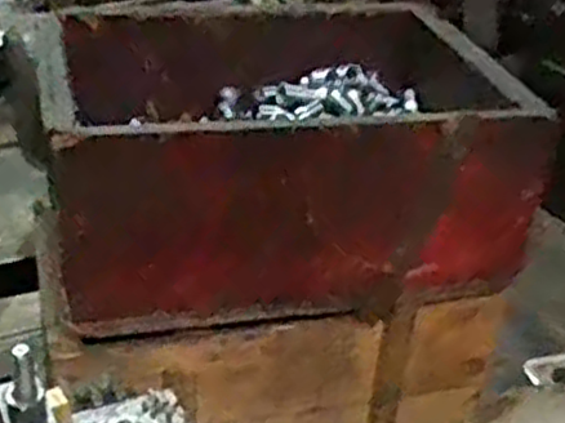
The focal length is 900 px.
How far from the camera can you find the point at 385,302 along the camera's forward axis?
2.226 feet

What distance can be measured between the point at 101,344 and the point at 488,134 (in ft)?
1.038

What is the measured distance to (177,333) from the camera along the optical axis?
25.54 inches

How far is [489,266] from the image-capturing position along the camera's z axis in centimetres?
69.9

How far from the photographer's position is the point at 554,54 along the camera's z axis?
106.16 inches

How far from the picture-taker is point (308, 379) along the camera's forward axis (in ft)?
2.320

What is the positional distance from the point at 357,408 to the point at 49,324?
0.262 metres

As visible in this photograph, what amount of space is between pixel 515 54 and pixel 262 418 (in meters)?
2.296

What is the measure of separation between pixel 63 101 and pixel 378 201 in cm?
22.3

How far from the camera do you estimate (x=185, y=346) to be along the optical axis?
655 mm

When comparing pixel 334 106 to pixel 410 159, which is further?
pixel 334 106

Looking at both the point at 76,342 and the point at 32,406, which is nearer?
the point at 32,406

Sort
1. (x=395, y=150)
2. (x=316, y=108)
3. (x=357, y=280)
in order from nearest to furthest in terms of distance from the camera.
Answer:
(x=395, y=150) < (x=357, y=280) < (x=316, y=108)

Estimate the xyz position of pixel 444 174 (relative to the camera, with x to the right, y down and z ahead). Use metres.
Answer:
(0.109, -0.024, 0.610)

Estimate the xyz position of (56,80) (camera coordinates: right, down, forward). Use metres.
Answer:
(-0.154, -0.089, 0.614)

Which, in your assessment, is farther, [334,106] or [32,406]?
[334,106]

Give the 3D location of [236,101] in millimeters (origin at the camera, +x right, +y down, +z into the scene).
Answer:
(-40, -97, 800)

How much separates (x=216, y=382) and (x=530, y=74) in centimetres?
237.9

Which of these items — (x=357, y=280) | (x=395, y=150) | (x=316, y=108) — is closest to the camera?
(x=395, y=150)

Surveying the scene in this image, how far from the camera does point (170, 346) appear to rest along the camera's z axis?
65.1 centimetres

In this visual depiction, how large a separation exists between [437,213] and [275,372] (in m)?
0.177

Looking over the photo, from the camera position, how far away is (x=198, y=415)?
680mm

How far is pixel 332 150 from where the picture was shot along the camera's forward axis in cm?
60.7
